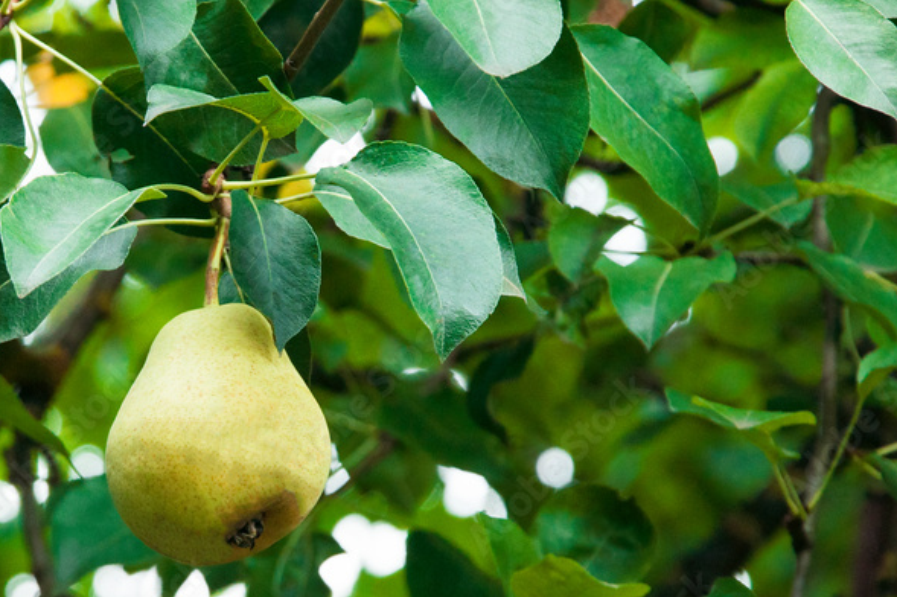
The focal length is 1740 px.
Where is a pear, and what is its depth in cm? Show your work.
Position in the image: (217, 439)
Endpoints: (204, 564), (232, 305)
Size in pixels = √((232 - 204)² + (564 - 305)²) = 261 px
Actual size ≈ 8.1 cm
Depth = focal length · actual size / size in pixels = 1740 · 8.1 / 261 = 54.0 cm
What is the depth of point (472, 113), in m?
0.575
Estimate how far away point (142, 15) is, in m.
0.543
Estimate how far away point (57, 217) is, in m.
0.506
